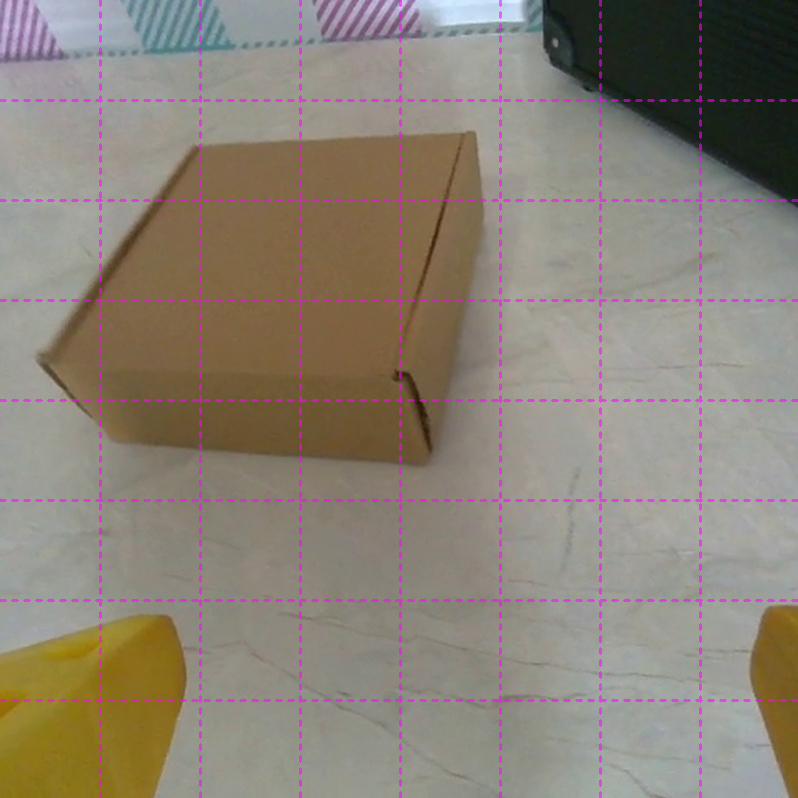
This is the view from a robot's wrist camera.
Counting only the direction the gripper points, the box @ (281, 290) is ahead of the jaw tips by 18.4 centimeters.
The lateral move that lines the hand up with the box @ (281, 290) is 7.2 centimeters left.
